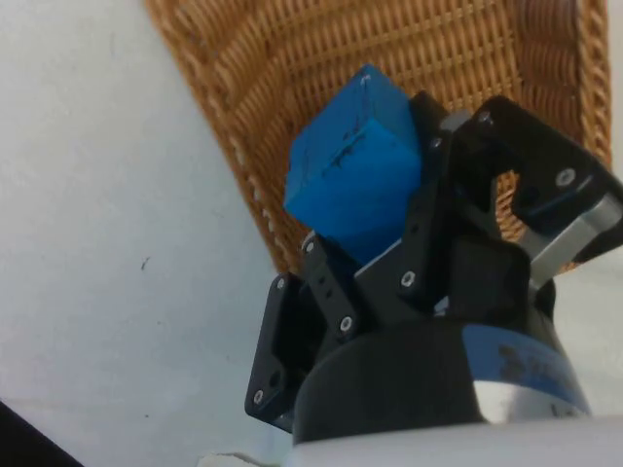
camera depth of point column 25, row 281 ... 46.9 cm.
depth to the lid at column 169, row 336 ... No lid visible.
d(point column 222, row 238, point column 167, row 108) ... 10.9 cm.
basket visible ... 1.
